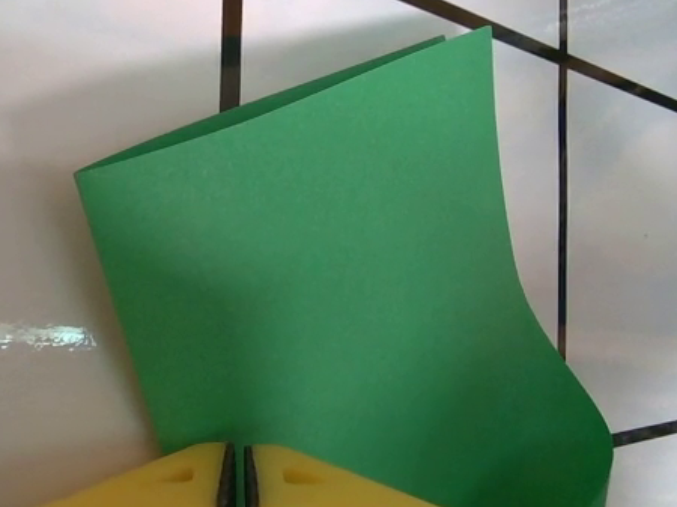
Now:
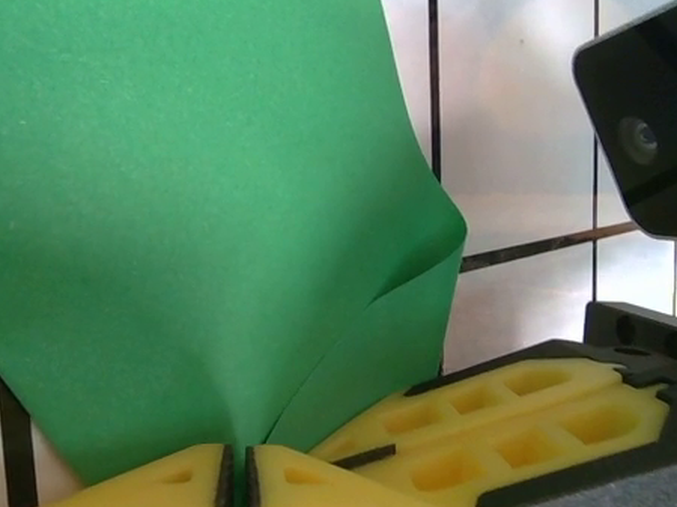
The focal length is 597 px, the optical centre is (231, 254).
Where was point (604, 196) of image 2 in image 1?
out of view
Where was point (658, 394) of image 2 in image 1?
out of view
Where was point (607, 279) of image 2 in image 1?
out of view
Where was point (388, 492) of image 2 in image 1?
on the gripper
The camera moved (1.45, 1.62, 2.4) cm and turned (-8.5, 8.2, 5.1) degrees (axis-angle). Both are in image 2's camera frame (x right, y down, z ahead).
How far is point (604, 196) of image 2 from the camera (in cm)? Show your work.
In image 1: out of view, so can't triangulate
Depth by eye ~ 20.7 cm
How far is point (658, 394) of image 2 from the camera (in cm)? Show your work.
In image 1: out of view, so can't triangulate
Depth by eye ~ 9.1 cm
